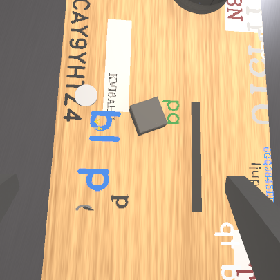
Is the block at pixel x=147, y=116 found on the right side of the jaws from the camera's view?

Yep

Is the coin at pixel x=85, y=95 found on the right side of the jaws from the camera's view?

Nope

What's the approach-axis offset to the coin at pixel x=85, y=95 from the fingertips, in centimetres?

13.4

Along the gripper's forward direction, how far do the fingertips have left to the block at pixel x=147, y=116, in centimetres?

10.6

